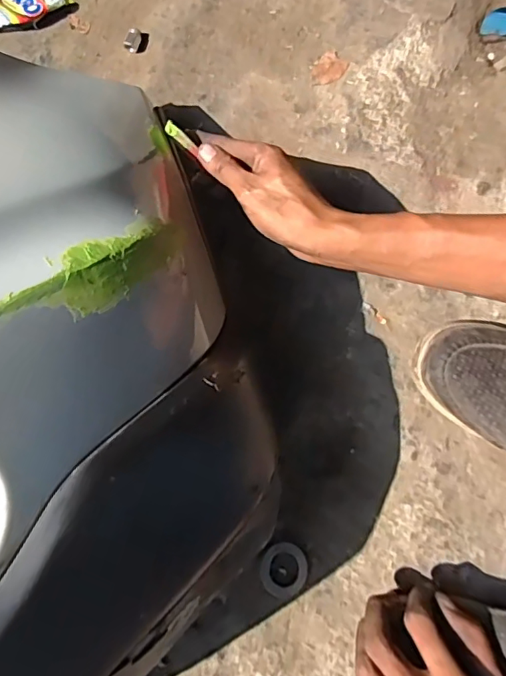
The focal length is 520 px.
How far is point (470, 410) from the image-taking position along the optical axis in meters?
0.534

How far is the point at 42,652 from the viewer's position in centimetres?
26.7

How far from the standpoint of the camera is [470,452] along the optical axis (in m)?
0.580

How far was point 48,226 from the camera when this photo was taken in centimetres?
30.0

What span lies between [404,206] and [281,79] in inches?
8.19

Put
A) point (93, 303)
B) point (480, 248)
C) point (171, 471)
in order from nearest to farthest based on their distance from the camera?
point (93, 303)
point (171, 471)
point (480, 248)

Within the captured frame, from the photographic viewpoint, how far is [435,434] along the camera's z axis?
574mm

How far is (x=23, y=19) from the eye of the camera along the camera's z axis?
1.745 ft

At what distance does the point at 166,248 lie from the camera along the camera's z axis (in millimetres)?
355

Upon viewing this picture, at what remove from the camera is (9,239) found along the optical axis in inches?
10.91

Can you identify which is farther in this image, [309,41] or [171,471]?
[309,41]

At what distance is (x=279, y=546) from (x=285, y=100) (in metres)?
0.467

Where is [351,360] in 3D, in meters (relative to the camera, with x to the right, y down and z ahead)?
(0.093, 0.013, 0.561)

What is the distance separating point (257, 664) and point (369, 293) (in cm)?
34.8

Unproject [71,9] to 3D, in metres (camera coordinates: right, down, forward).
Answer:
(-0.228, -0.418, 0.556)

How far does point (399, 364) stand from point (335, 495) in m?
0.140

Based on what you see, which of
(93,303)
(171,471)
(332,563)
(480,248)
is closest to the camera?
(93,303)

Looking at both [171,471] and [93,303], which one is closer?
[93,303]

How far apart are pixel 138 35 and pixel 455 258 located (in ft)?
1.479

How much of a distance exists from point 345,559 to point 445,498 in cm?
11.0

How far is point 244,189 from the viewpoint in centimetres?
42.5

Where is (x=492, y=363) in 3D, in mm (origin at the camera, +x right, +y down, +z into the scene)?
(212, 11, 535)
